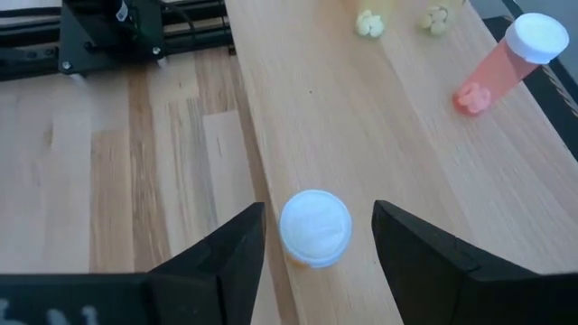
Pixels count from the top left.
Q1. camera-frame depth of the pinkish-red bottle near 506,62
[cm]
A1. 16

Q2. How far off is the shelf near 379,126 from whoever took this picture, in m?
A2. 0.19

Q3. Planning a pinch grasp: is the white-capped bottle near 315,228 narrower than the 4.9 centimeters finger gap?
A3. Yes.

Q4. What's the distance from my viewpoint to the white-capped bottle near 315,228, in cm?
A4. 10

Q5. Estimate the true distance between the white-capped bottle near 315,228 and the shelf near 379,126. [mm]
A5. 111

